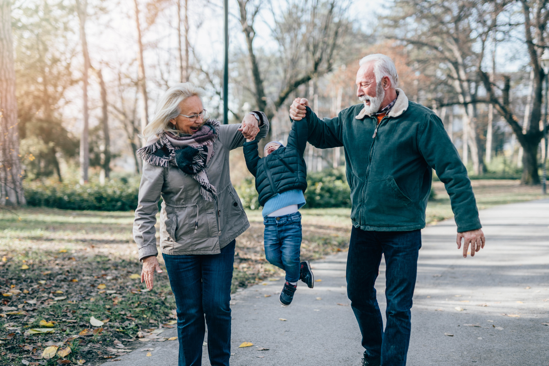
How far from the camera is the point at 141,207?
2.94 m

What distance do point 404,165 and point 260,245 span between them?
606 cm

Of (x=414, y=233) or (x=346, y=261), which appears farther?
(x=346, y=261)

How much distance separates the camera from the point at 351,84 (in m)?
32.2

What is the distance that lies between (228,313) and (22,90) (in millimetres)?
26303

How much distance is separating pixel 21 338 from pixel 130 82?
28398 millimetres

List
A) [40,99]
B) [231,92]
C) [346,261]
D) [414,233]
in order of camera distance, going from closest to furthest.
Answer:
[414,233]
[346,261]
[40,99]
[231,92]

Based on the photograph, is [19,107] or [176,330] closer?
[176,330]

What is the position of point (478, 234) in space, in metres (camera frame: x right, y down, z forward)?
(1.26, 0.32, 2.73)

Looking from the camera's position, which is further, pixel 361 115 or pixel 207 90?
pixel 207 90

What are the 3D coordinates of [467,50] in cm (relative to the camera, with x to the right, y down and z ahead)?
(1108, -761, 2534)

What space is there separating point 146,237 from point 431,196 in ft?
60.2

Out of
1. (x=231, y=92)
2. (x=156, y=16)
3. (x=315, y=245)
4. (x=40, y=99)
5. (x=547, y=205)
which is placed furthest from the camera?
(x=231, y=92)

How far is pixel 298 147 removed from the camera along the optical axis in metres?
3.46

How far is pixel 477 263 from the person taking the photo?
7277 mm

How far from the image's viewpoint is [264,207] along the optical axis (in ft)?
12.1

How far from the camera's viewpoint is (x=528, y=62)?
982 inches

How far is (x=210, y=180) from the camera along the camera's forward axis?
121 inches

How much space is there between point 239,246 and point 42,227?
5.81 m

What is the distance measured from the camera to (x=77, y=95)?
29562 mm

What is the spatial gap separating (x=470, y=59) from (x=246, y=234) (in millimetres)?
25814

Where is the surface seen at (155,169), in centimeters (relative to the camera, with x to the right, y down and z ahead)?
(-79, -9, 293)

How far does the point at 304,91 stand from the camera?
103ft
